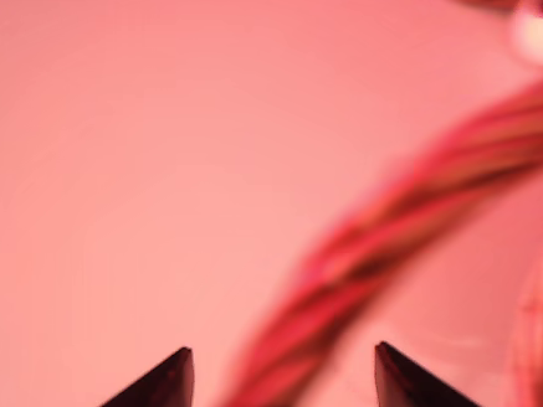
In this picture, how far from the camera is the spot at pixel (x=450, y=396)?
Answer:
Approximately 101 millimeters.
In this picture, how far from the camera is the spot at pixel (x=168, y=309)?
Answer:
Approximately 396 millimeters.
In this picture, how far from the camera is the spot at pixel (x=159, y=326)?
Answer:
Approximately 389 millimeters.
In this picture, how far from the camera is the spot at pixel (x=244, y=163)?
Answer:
Approximately 469 millimeters.
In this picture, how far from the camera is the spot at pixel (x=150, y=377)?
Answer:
Approximately 111 millimeters.
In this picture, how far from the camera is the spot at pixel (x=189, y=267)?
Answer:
Approximately 415 millimeters.
